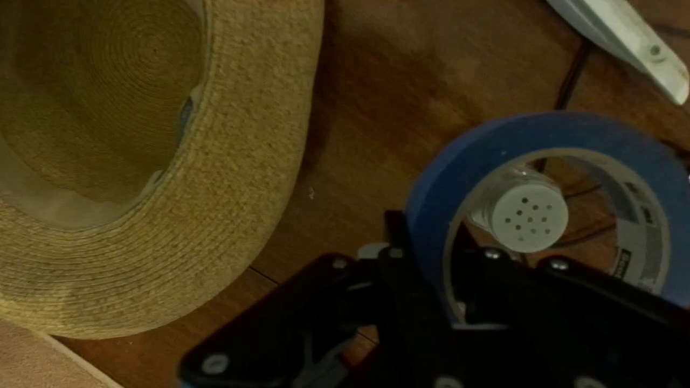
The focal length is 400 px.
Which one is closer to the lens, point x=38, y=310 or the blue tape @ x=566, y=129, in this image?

blue tape @ x=566, y=129

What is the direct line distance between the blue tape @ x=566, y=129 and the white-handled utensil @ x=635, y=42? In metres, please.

0.159

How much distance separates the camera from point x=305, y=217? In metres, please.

0.335

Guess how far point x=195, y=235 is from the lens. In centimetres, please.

21.9

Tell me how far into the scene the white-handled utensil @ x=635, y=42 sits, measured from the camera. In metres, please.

0.241

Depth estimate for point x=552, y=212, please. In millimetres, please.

179

